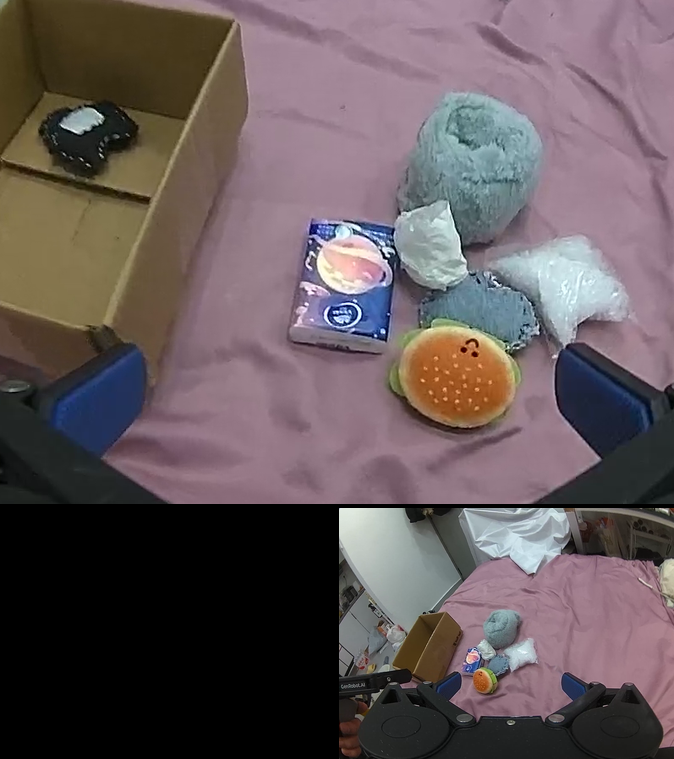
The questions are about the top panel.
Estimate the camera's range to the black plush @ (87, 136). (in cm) Roughly 35.2 cm.
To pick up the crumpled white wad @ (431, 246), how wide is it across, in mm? About 34 mm, judging by the image.
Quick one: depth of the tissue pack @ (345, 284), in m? Approximately 0.328 m.
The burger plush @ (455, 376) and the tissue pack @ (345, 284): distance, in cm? 7.9 cm or so.
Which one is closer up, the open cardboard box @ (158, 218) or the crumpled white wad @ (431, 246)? The open cardboard box, by the look of it.
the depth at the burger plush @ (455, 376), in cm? Its depth is about 28.2 cm.
